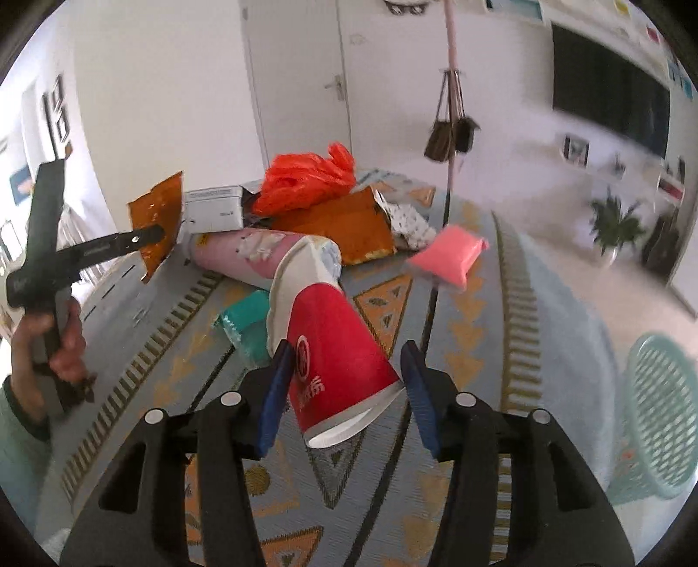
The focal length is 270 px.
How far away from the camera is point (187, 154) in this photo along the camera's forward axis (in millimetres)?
1329

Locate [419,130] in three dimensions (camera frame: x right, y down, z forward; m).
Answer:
(0.446, -0.963, 1.454)

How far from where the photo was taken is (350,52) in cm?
124.1

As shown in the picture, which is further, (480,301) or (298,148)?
(298,148)

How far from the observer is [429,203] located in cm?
30.8

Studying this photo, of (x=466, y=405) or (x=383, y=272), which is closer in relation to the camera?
(x=466, y=405)

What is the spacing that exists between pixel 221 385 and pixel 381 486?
0.12 m

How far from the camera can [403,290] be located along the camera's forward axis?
0.682ft

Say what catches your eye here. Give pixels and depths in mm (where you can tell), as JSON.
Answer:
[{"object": "pink packet", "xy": [449, 257], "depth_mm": 203}, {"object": "teal mesh basket", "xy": [659, 415]}, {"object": "red paper cup", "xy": [340, 332], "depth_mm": 112}, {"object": "teal packet", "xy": [244, 319], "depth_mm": 163}]

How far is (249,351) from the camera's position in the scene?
0.525 feet

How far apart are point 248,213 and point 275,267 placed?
0.222 ft

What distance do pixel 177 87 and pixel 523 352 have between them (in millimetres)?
1919

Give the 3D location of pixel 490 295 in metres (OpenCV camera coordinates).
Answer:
(0.114, 0.010, 0.194)

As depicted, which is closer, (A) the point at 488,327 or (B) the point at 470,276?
(A) the point at 488,327

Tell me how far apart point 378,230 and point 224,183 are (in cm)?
187.0

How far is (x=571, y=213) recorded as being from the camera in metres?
1.33

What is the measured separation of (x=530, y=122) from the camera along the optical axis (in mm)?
1115

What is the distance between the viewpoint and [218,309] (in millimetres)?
208
